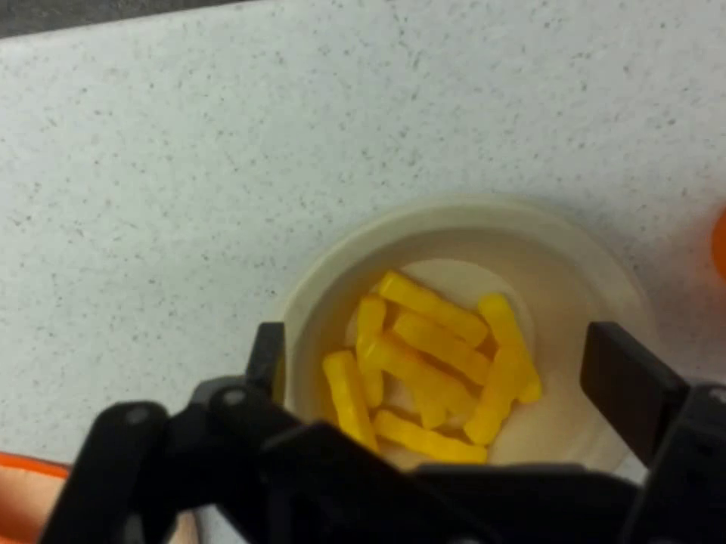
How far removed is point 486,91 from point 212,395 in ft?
0.57

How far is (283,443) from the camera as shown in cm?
9.2

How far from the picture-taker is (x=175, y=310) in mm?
246

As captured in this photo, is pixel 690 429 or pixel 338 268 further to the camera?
pixel 338 268

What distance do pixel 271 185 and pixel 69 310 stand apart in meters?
0.11

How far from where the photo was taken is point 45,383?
25.1 cm

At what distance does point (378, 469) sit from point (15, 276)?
0.22 m

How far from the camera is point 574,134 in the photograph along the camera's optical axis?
23.7 cm

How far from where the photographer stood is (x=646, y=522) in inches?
2.98

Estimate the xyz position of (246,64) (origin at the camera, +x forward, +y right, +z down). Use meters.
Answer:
(0.219, -0.047, -0.083)

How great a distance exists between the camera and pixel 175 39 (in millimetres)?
214

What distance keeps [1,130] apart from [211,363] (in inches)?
5.21

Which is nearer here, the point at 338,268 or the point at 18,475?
the point at 338,268

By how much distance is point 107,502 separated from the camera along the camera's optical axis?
8.3cm

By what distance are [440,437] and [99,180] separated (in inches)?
7.43

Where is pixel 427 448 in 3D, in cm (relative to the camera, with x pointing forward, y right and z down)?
(25.9, 2.9, 8.2)

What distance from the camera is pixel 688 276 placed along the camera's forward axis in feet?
0.85

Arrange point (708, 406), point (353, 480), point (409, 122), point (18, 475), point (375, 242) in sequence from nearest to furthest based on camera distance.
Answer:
point (353, 480) → point (708, 406) → point (375, 242) → point (409, 122) → point (18, 475)

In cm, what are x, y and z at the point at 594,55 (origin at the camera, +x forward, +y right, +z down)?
(22.9, 9.2, -8.6)

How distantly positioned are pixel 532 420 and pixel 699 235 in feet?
0.36

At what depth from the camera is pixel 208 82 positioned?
0.22 metres

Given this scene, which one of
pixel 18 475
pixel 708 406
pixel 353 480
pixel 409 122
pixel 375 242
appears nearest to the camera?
pixel 353 480

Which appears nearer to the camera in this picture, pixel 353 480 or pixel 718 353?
pixel 353 480
